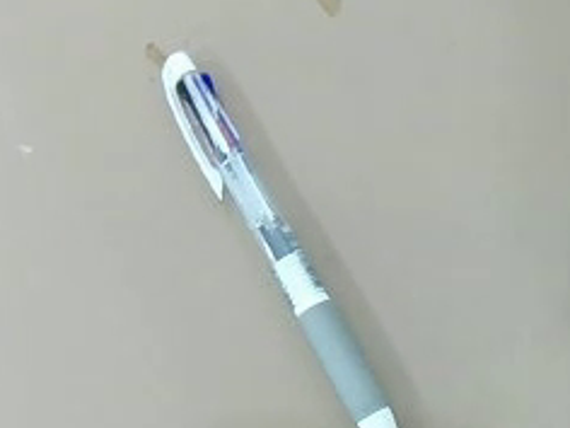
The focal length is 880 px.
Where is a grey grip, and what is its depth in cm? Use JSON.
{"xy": [329, 334], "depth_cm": 24.5}
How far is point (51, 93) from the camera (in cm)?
27.5
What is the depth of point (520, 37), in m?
0.254
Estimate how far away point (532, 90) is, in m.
0.252
